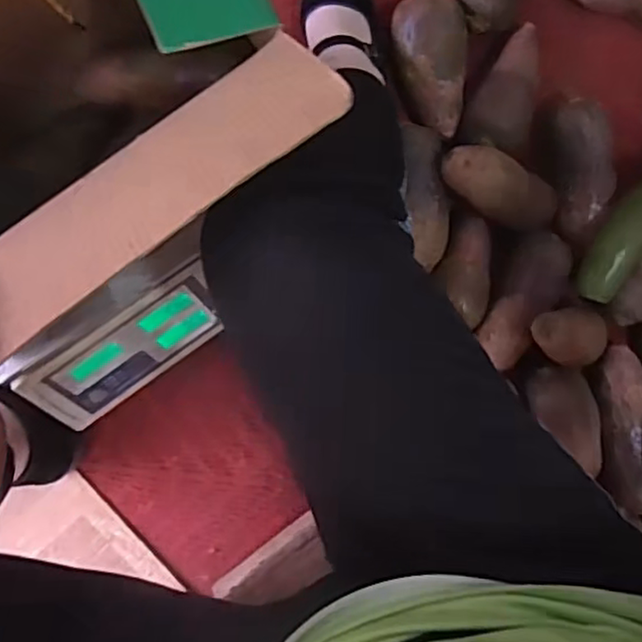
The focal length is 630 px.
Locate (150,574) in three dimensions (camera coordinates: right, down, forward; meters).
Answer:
(-0.184, 0.272, 0.744)

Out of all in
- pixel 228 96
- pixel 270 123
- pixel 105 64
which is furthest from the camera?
pixel 105 64

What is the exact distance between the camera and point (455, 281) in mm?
666

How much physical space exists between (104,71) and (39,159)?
0.123 metres

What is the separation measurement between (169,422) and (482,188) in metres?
0.430

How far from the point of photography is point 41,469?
671mm

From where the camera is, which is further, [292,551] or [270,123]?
[292,551]

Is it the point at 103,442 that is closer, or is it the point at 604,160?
the point at 604,160

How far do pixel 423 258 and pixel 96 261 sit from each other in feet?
1.372

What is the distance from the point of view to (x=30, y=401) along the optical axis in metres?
0.664

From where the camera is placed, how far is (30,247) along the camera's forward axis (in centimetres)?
33.9

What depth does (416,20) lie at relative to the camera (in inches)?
25.68

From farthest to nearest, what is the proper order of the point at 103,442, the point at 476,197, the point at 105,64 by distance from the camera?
the point at 103,442
the point at 476,197
the point at 105,64

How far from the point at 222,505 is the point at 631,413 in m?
0.465

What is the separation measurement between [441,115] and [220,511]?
51.0 centimetres

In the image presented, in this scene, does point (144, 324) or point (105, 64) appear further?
point (144, 324)

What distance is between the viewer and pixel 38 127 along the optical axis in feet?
1.890

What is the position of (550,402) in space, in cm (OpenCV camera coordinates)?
(25.0, 8.7, 68.5)

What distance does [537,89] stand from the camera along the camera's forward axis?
0.665 m

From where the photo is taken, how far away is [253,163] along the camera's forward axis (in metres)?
0.297

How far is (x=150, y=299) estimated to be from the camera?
65.6cm

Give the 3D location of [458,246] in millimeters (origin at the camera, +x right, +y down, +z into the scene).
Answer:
(148, -81, 670)

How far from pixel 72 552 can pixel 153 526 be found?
0.085m
